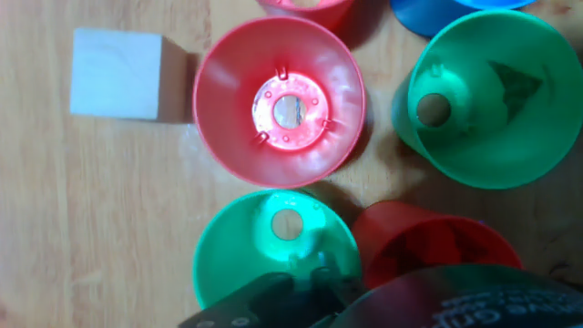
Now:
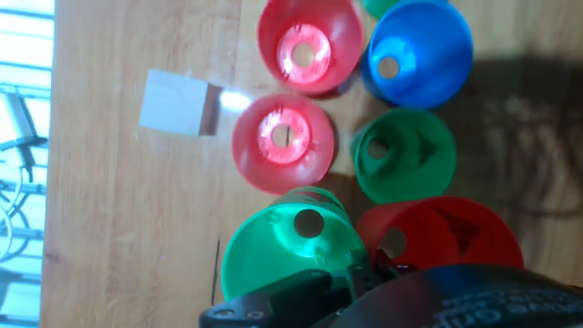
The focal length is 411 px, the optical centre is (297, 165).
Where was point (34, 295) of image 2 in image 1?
out of view
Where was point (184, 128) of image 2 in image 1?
[137, 108]
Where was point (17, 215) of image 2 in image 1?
out of view
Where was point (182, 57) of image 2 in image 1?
[136, 19]
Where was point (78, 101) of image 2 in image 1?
[7, 98]
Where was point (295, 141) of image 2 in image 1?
[308, 118]
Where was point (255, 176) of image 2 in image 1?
[248, 168]
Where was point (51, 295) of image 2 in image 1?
out of view
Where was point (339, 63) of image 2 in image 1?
out of view
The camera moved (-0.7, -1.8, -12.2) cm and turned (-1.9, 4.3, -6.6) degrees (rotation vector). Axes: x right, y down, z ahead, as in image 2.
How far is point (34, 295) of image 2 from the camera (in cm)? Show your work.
In image 1: out of view, so can't triangulate
Depth by eye ≈ 41.0 cm
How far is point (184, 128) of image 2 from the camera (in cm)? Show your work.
In image 1: (137, 108)
Lens distortion: small
Corrected for the turn = (137, 108) rotated by (1.9, -4.3, 6.6) degrees = (108, 71)
Disparity in x = 108 − 184 = -76 px
Pixels from centre = 108 − 297 = -189 px
Depth = (focal length × move right − pixels from centre × move ahead) ÷ disparity = (411 × (-0.7) − (-189) × (-12.2)) ÷ (-76) = (-287.7 − 2305.8) ÷ (-76) = -2593.5 ÷ (-76) = 34.1 cm
